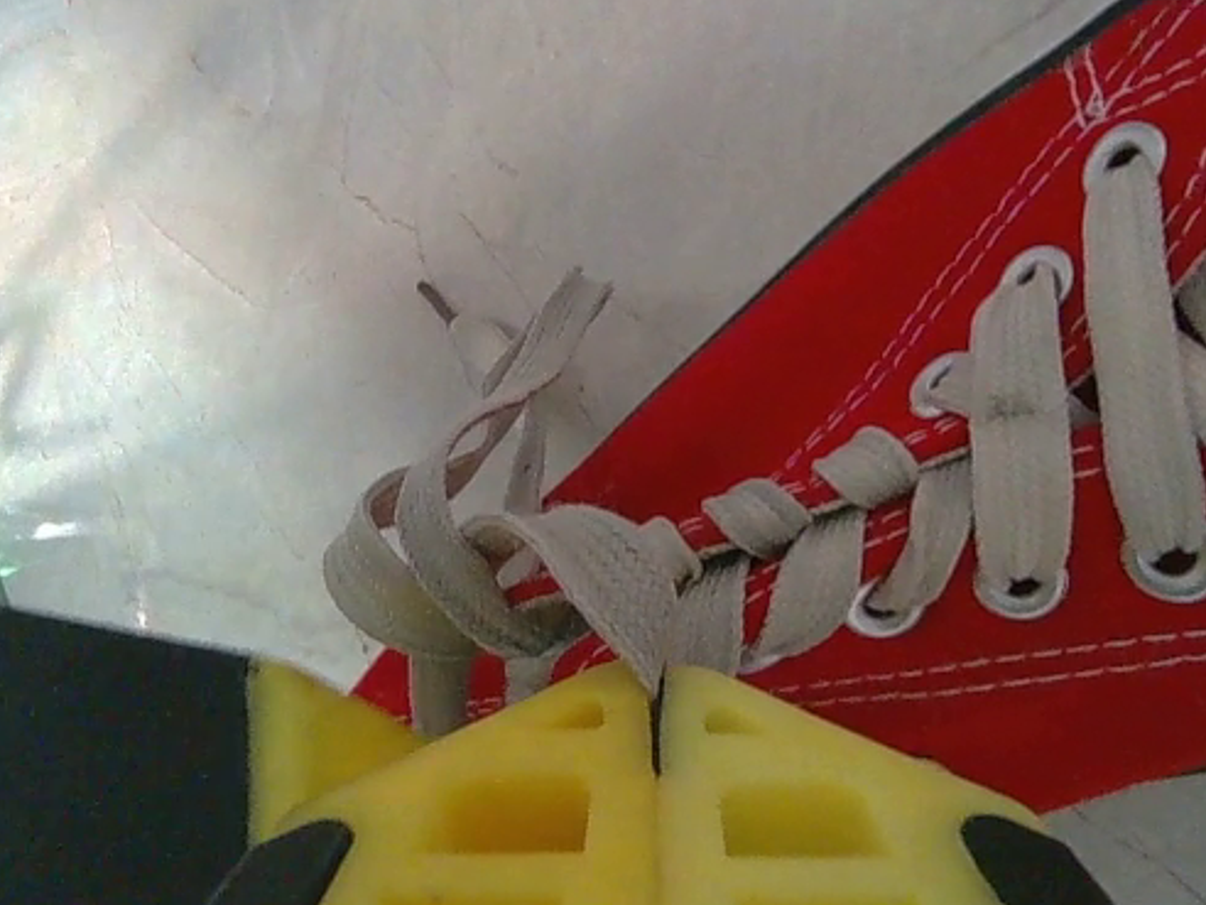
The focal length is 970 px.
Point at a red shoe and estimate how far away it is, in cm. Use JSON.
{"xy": [1123, 327], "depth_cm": 10.0}
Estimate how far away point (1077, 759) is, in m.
0.11
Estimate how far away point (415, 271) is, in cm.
23.8
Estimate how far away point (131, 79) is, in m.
0.34
